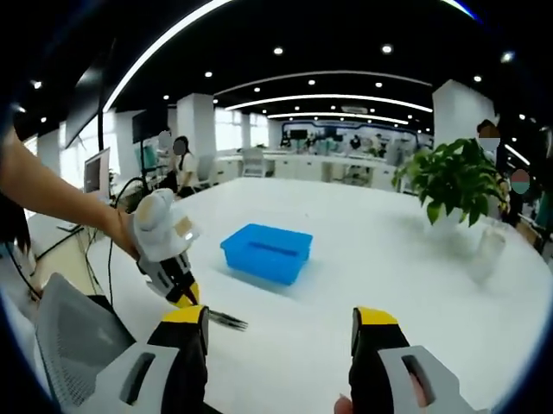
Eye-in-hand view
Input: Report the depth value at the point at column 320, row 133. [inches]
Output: 192.2 inches
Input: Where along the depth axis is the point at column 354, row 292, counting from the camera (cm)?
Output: 29.6 centimeters
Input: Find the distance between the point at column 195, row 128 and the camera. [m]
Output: 3.496 meters
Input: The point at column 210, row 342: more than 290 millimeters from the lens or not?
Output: no
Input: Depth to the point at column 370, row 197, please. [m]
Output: 0.830 meters
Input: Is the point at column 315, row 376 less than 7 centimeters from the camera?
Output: no
